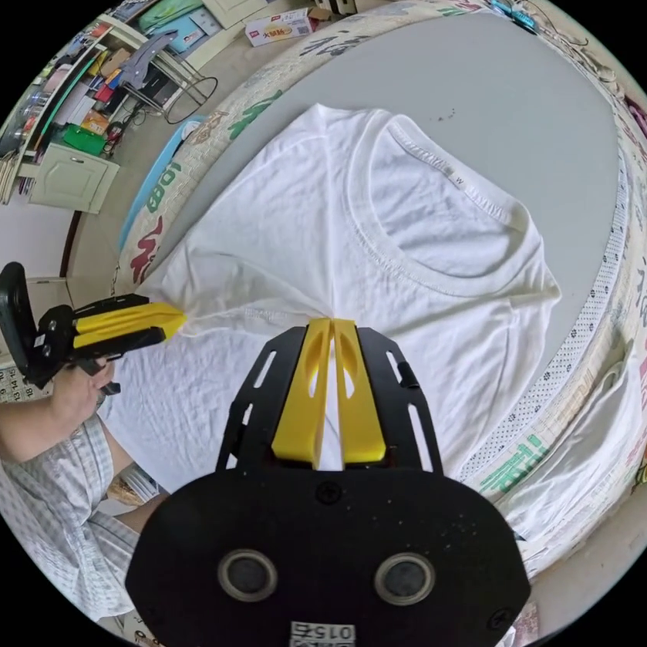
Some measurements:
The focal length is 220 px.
**the shirt at pixel 331,205 vs the spot at 170,360, which is further away
Format: JSON**
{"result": "spot at 170,360"}

**For this image, determine the depth of the spot at 343,216. (Unit: centimetres) Roughly is fine. Format: JSON**
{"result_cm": 17}

**Please report the distance between the lens and the spot at 353,404. (Unit: centimetres) Roughly is fine. Format: JSON**
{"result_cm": 7}

